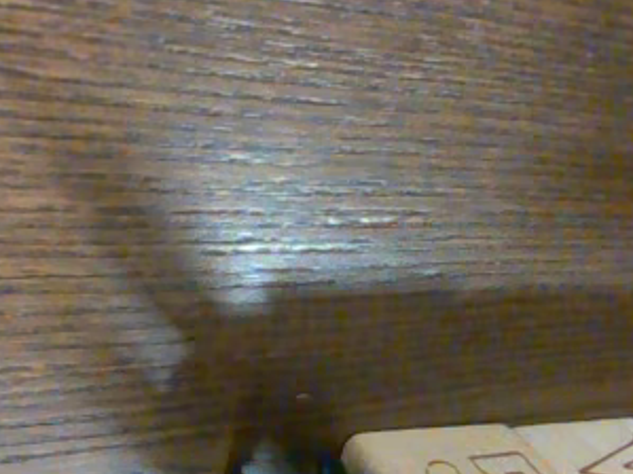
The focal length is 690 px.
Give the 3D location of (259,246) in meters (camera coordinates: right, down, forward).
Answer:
(-0.007, 0.001, 0.080)

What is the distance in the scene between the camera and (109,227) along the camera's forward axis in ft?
0.234

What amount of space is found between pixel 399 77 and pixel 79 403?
53mm

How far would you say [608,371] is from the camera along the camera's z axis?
11.8cm

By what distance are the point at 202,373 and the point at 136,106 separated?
0.112ft

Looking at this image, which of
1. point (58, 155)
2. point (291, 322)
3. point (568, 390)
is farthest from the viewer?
point (568, 390)

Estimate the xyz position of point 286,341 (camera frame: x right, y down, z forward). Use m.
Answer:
(-0.004, 0.013, 0.087)

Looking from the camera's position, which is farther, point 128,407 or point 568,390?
point 568,390

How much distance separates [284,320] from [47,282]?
0.096ft

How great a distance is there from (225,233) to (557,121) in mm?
45

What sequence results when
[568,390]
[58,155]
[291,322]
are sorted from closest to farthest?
[58,155], [291,322], [568,390]

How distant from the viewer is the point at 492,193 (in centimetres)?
9.1

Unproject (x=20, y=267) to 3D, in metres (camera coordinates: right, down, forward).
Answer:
(-0.031, 0.003, 0.069)

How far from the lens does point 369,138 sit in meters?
0.080

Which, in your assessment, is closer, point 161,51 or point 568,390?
point 161,51

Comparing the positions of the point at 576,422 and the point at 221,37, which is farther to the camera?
the point at 576,422

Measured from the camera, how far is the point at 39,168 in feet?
0.216

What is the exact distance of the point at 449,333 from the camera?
99mm

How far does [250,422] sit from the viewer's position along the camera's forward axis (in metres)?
0.090

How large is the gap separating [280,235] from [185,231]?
1.1cm

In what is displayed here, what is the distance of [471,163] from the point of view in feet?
0.287

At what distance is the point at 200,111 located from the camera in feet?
0.231

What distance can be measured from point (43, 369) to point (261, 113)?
37 millimetres
